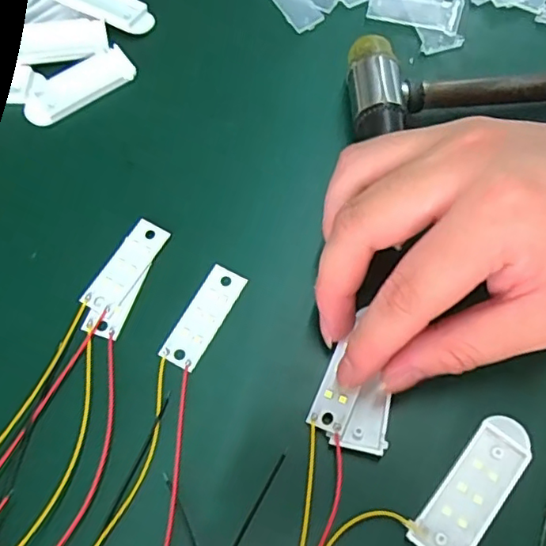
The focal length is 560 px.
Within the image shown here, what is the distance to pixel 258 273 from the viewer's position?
0.245m

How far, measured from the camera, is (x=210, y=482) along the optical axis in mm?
210

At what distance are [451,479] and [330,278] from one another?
0.084 meters

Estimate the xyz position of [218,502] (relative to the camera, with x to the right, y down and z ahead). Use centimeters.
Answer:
(-2.0, 8.4, 20.7)

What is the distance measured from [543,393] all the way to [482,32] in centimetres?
19.1

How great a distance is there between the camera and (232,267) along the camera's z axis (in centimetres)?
24.5

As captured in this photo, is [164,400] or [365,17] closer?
[164,400]

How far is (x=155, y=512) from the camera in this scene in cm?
20.5

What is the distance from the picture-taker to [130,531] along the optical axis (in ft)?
0.667

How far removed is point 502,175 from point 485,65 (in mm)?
149

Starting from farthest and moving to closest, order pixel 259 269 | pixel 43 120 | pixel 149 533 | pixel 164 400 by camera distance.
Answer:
pixel 43 120 → pixel 259 269 → pixel 164 400 → pixel 149 533

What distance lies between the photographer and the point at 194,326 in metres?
0.235

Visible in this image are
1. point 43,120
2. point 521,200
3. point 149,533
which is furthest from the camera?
point 43,120

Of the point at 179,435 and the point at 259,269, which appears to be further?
the point at 259,269

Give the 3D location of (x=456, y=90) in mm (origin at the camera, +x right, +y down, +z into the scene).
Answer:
(84, -83, 258)

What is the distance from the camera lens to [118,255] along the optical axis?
0.249 m

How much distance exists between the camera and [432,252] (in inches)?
6.93

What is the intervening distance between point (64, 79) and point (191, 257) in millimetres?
125

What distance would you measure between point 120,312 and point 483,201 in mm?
151

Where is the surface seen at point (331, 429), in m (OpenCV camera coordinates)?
(0.022, 0.058, 0.209)

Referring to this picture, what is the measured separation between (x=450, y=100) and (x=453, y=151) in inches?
3.51

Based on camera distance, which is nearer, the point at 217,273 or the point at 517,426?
the point at 517,426

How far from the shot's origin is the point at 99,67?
0.958ft
